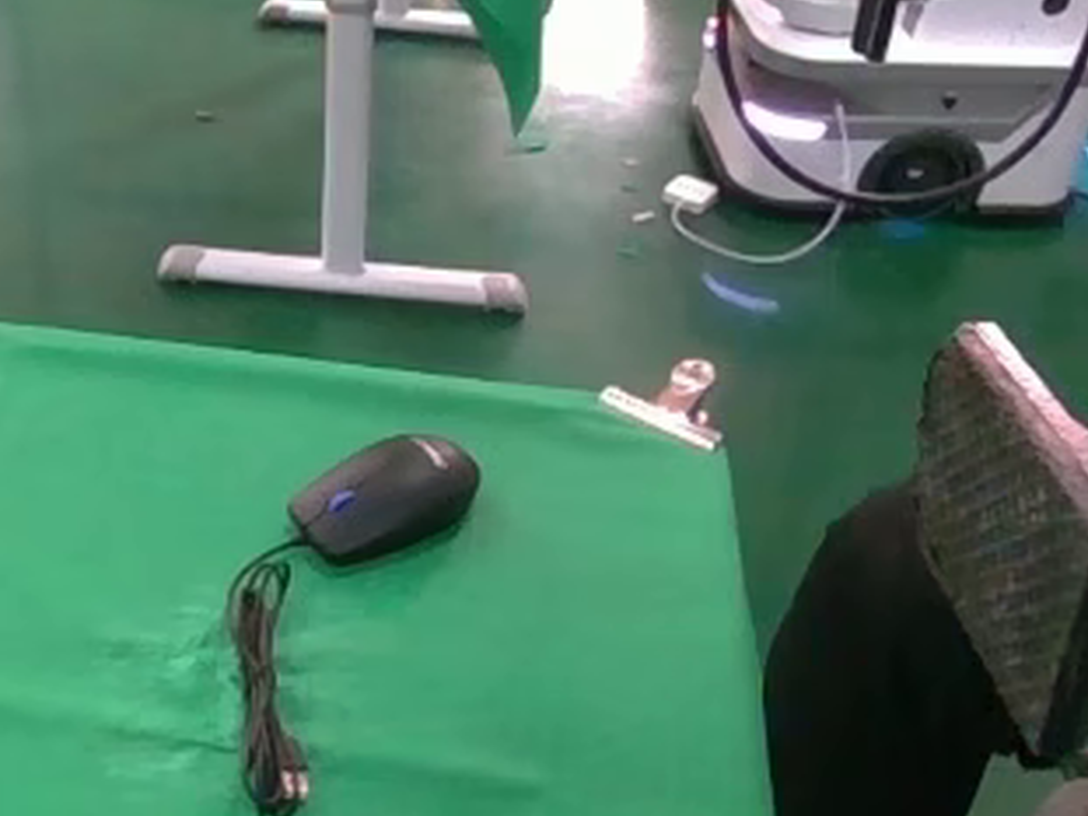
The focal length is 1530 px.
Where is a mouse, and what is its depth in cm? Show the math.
Pixel: (393, 499)
Edge pixels: (302, 540), (471, 455)
Size in the image = √((471 - 302)² + (540 - 455)²) = 189 px
Real size ≈ 11.0 cm
Distance from the camera = focal length × real size / size in the image = 1530 × 11.0 / 189 = 89.0 cm
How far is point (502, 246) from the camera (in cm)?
264.3
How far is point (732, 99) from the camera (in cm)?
274.2
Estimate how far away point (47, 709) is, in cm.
73.8
